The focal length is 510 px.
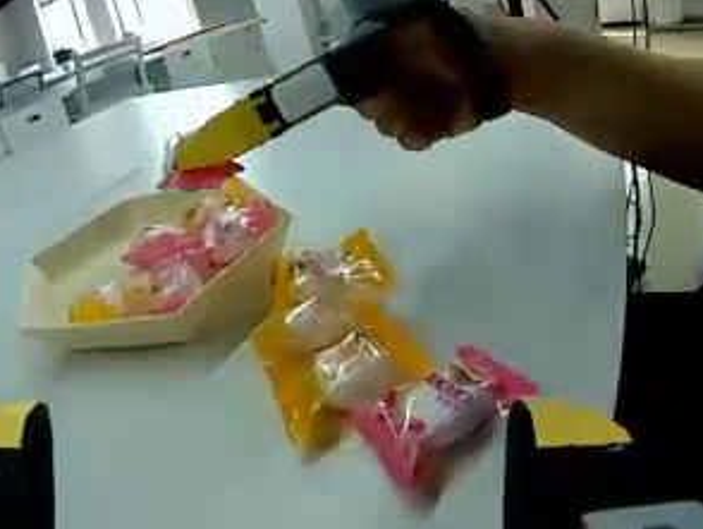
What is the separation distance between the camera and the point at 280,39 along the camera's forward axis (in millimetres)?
4016

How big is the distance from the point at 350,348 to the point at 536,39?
0.209 meters

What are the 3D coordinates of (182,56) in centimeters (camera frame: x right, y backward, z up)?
(-109.7, -296.8, 134.6)

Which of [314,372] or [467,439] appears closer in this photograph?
[467,439]

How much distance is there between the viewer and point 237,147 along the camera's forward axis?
0.845ft

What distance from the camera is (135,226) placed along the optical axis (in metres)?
0.424

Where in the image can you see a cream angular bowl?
[72,288]

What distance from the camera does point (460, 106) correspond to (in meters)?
0.285

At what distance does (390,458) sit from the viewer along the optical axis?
0.606 feet

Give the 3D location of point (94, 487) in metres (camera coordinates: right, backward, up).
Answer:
(-0.115, -0.202, -0.113)

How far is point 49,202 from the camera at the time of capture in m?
0.595

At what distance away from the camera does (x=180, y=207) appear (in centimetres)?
42.5

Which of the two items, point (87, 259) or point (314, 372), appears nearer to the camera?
point (314, 372)

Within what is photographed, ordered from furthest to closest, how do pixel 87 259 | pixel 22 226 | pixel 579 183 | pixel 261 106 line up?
pixel 22 226 > pixel 87 259 > pixel 579 183 > pixel 261 106

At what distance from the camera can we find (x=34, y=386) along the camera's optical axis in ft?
0.888

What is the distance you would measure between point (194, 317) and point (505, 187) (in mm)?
241

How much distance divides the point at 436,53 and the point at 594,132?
12.3 centimetres

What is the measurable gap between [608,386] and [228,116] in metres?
0.229
